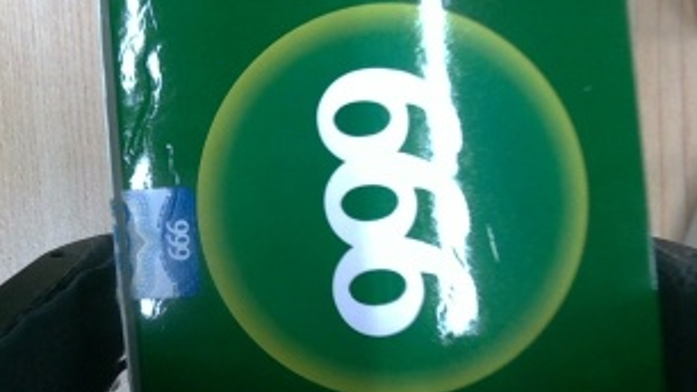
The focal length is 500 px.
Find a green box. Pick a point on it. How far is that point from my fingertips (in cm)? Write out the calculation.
Where the fingertips would meet: at (366, 251), depth: about 11.2 cm
Green box: at (379, 206), depth: about 6.8 cm
Forward = object depth - fingertip depth = 6.8 - 11.2 = -4.4 cm
Right of the fingertips: about -0.2 cm
Down from the fingertips: about -0.9 cm
Straight-line distance = sqrt(forward^2 + right^2 + down^2) = sqrt((-4.4)^2 + (-0.2)^2 + (-0.9)^2) = 4.5 cm
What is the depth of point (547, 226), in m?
0.069
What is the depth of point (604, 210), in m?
0.070
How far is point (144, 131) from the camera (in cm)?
6.9
